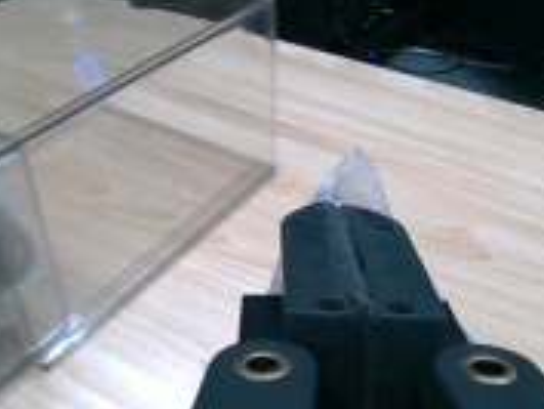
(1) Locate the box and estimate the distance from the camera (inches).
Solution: (13, 149), 9.3 in
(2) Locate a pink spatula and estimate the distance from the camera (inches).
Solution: not found
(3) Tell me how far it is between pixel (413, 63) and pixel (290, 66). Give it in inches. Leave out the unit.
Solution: 59.8
